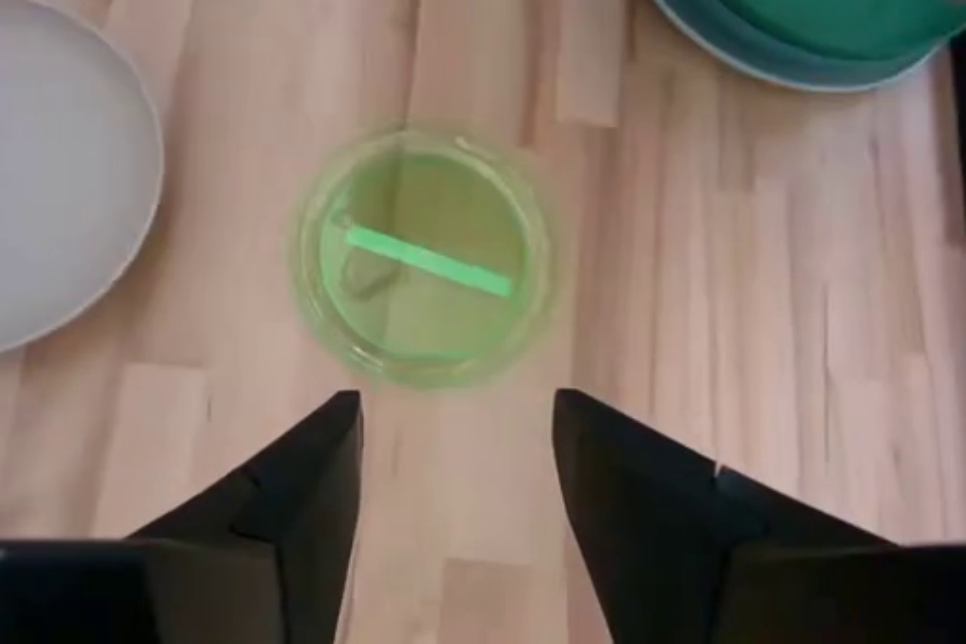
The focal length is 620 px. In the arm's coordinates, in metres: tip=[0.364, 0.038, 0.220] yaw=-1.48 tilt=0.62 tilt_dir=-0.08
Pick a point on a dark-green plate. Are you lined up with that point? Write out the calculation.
Dark-green plate: at (821, 2)
Where the gripper would land if lowered vertically: (376, 446)
Error right in the picture ≈ 0.255 m
Error up in the picture ≈ 0.257 m
Picture right, in the arm's axes = (cos(yaw), sin(yaw)) = (cos(-1.48), sin(-1.48)) = (0.091, -0.996)
Picture up, in the arm's axes = (-sin(yaw), cos(yaw)) = (0.996, 0.091)
Move = error right * picture right + error up * picture up = 0.255 * (0.091, -0.996) + 0.257 * (0.996, 0.091) = (0.279, -0.231) m
New position = tip + move = (0.364, 0.038) + (0.279, -0.231) = (0.643, -0.193) m
Length of the move = sqrt(0.279^2 + (-0.231)^2) = 0.362 m
Lined up (within 0.02 m)? 0.362 >= 0.02, so no
